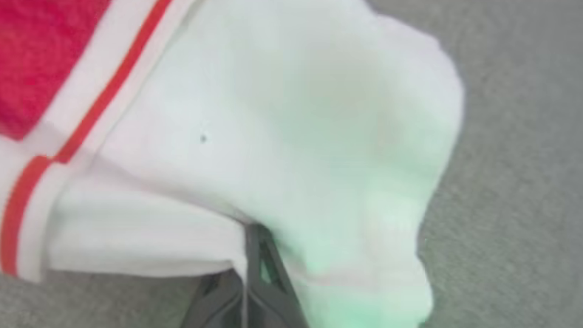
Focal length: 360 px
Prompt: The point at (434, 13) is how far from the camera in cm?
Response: About 16.9 centimetres.

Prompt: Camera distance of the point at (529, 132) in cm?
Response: About 17.2 centimetres.

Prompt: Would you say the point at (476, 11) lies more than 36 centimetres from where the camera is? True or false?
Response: False.

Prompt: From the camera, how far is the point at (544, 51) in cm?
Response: About 19.0 centimetres.

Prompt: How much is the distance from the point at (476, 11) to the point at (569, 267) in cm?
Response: About 11.7 centimetres.

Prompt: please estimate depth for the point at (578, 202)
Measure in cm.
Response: About 17.4 centimetres.

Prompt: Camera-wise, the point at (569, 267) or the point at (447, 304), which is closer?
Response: The point at (447, 304).

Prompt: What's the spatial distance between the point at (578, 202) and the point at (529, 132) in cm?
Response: About 3.7 centimetres.

